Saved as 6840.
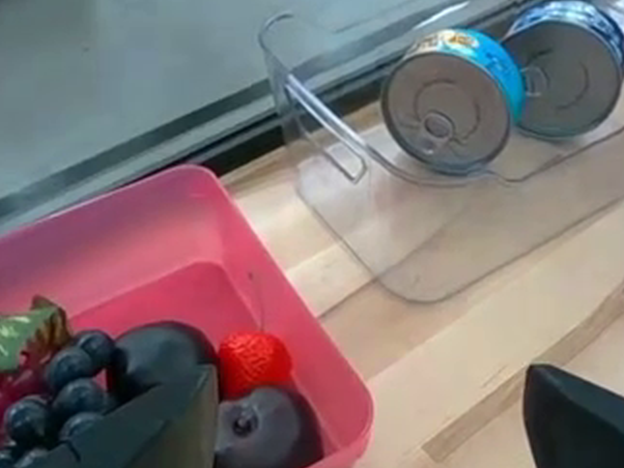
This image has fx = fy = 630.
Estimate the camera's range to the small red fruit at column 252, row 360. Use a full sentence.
The small red fruit at column 252, row 360 has a depth from the camera of 0.289 meters.

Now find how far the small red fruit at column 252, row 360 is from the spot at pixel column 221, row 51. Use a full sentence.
From the spot at pixel column 221, row 51 to the small red fruit at column 252, row 360 it is 1.984 meters.

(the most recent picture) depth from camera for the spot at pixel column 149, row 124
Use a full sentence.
The camera depth at the spot at pixel column 149, row 124 is 1.883 meters.

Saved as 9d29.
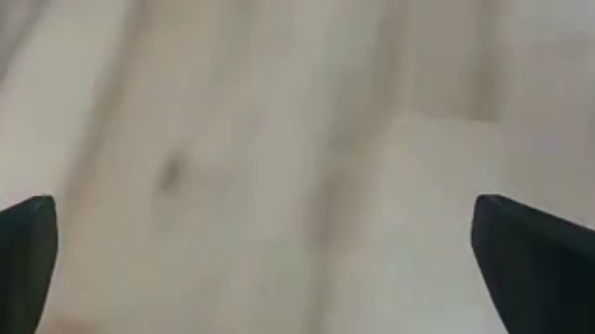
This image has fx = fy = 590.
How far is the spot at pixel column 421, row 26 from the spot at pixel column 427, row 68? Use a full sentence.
The segment joining the spot at pixel column 421, row 26 and the spot at pixel column 427, row 68 has a length of 0.023 meters.

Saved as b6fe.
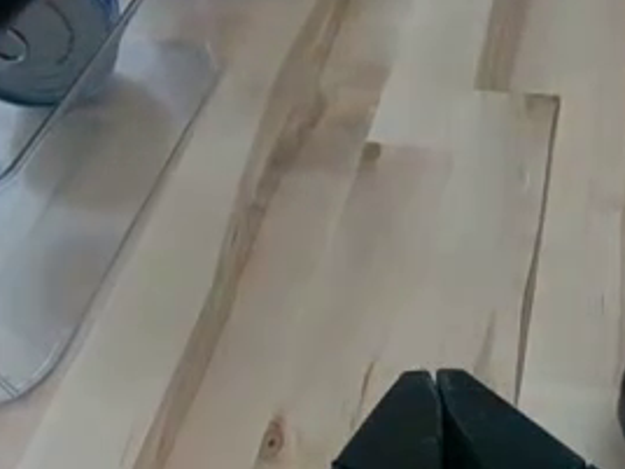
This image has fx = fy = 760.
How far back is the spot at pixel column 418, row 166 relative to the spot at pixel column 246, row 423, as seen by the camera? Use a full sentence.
The difference in camera distance, the spot at pixel column 418, row 166 minus the spot at pixel column 246, row 423, is 0.068 meters.

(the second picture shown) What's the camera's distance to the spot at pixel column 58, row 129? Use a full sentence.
The depth of the spot at pixel column 58, row 129 is 0.261 meters.

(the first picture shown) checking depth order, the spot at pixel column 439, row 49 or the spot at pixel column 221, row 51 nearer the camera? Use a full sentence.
Comparing the spot at pixel column 439, row 49 and the spot at pixel column 221, row 51, the smaller distance from the camera belongs to the spot at pixel column 439, row 49.

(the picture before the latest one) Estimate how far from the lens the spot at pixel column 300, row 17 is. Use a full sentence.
The spot at pixel column 300, row 17 sits 0.279 meters from the camera.

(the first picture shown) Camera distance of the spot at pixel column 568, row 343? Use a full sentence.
The depth of the spot at pixel column 568, row 343 is 0.337 meters.

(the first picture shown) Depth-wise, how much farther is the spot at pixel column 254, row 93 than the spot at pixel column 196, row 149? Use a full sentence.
The spot at pixel column 254, row 93 sits deeper in the scene than the spot at pixel column 196, row 149, by 1.534 meters.

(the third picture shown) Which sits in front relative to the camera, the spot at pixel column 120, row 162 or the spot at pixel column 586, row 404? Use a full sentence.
Out of the spot at pixel column 120, row 162 and the spot at pixel column 586, row 404, closest to the camera is the spot at pixel column 586, row 404.

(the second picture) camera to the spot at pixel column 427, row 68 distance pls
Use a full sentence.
The spot at pixel column 427, row 68 has a depth from the camera of 0.263 meters.

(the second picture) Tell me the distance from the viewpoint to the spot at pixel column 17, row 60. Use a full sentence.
Relative to the camera, the spot at pixel column 17, row 60 sits at a depth of 0.280 meters.

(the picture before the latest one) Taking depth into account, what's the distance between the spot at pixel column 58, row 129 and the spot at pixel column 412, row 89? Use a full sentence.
The segment joining the spot at pixel column 58, row 129 and the spot at pixel column 412, row 89 has a length of 0.160 meters.

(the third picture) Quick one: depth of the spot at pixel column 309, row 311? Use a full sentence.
Looking through the camera, the spot at pixel column 309, row 311 is about 0.307 meters away.

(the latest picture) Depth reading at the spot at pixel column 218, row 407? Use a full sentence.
The image puts the spot at pixel column 218, row 407 at a depth of 0.286 meters.

